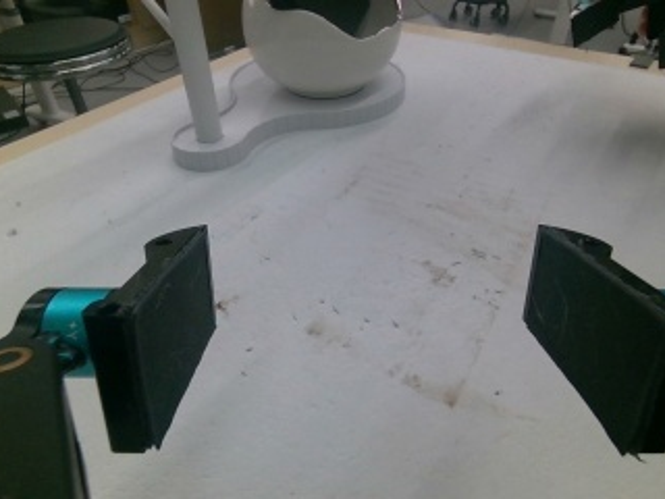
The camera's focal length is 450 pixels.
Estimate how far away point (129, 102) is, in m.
0.434
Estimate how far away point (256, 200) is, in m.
0.302
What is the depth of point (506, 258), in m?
0.257
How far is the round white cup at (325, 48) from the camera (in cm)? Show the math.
Physical size ~ 11.8 cm
Edges: (250, 48), (393, 48)
Size in the image = 393 - 250 = 143 px
Depth = focal length * physical size / size in the image = 450 * 11.8 / 143 = 37.1 cm
